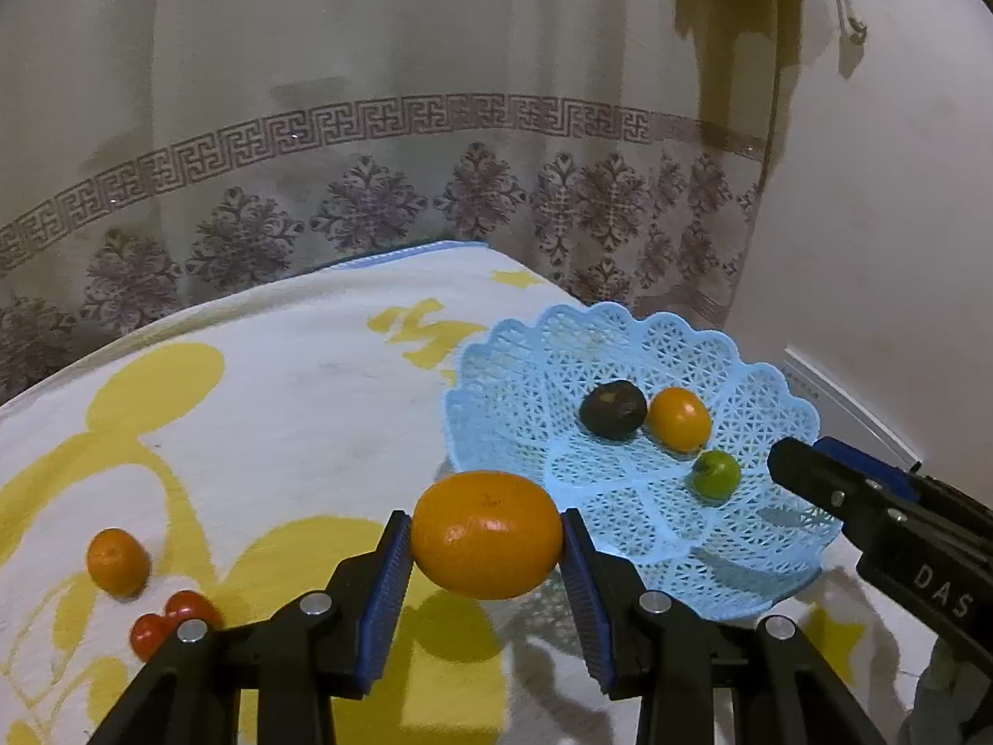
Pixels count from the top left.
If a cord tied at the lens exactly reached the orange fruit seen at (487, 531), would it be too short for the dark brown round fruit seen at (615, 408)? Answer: Yes.
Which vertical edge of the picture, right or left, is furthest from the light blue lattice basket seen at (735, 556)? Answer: Left.
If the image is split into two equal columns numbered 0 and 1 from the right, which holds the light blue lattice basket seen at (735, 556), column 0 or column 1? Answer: Column 0.
